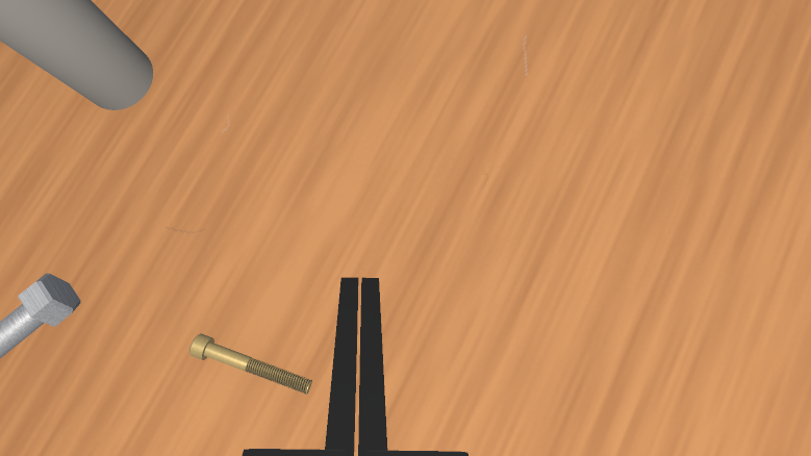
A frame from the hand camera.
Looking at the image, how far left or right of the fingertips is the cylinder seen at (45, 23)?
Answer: 7.3 cm left.
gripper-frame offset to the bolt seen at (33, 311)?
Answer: It needs 8.6 cm left, 0.1 cm down and 0.2 cm back.
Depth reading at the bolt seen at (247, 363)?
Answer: Looks like 12.4 cm.
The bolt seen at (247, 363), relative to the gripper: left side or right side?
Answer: It's left for the bolt seen at (247, 363).
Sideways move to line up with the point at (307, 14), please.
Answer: Just about 1.7 cm left.
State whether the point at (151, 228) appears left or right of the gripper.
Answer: Pretty sure it's left.
